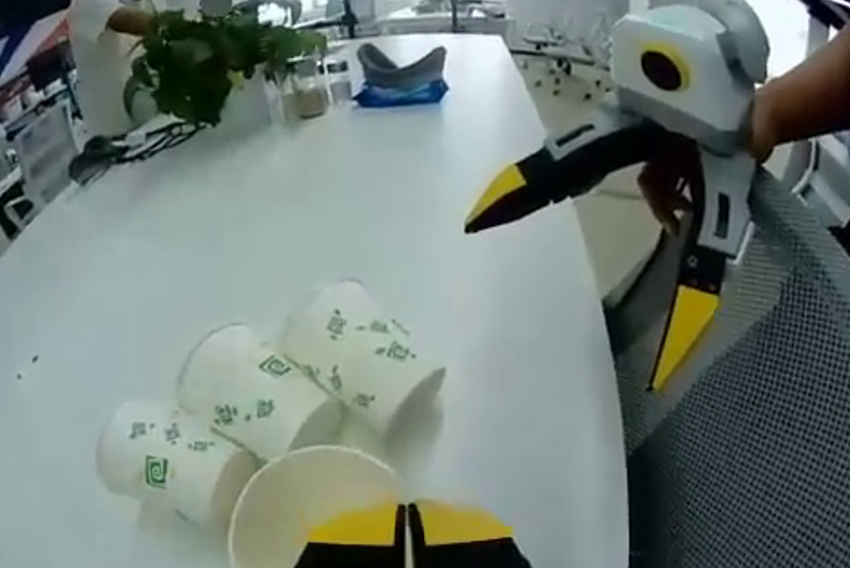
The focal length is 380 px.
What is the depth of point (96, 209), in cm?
54.9
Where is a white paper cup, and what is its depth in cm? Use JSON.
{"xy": [341, 336], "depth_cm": 21.6}
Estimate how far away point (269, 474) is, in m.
0.140
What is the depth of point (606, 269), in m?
1.529
